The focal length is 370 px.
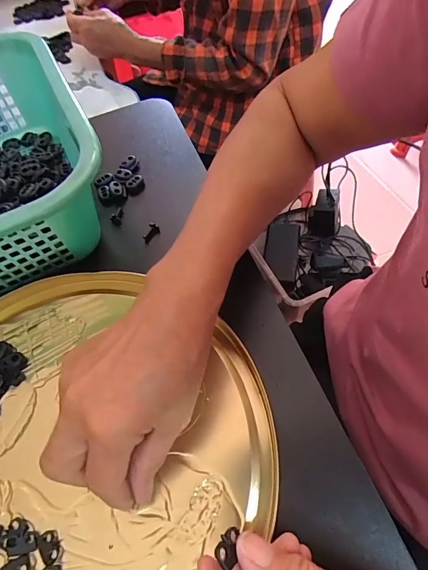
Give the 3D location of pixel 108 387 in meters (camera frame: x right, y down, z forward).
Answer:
(-0.055, 0.054, 0.188)

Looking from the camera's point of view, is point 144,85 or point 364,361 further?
point 144,85

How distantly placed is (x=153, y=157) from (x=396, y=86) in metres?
0.260

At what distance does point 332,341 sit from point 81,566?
311 millimetres

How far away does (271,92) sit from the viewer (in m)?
0.307

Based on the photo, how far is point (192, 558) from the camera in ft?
0.707

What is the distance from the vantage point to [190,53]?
0.671 m

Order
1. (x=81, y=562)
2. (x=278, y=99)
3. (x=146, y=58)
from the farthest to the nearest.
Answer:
1. (x=146, y=58)
2. (x=278, y=99)
3. (x=81, y=562)

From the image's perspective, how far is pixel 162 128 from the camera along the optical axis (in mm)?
448

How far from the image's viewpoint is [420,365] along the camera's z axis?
25.0 cm

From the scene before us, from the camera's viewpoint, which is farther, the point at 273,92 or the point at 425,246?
the point at 273,92

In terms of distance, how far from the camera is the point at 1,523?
0.772 ft

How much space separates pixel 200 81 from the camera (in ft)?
2.302

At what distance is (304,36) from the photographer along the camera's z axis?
0.699m

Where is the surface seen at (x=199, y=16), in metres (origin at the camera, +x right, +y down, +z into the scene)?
(-0.030, -0.527, 0.737)

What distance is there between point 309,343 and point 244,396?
0.196m

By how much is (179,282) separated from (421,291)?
5.96 inches

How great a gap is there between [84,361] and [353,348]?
0.254m

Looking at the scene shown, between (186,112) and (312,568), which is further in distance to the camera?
(186,112)

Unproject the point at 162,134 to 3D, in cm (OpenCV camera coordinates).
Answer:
(-6.2, -17.9, 44.2)

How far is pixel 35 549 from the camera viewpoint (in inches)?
8.84

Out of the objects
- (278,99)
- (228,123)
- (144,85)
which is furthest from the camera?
(144,85)

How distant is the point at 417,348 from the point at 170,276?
0.563ft
